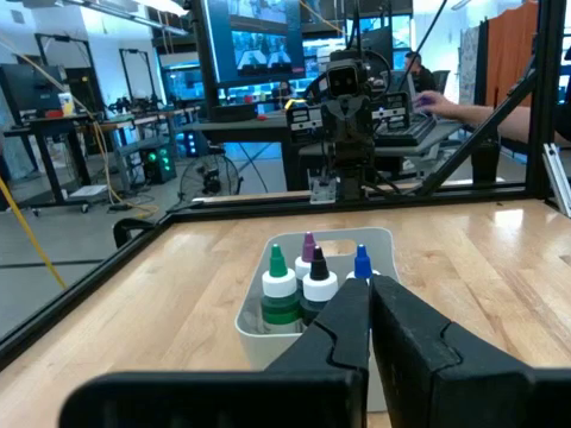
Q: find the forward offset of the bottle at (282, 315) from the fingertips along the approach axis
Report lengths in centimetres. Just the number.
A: 16.8
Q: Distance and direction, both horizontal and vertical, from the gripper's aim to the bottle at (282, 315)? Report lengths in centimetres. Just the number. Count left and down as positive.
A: (4.8, 12.4)
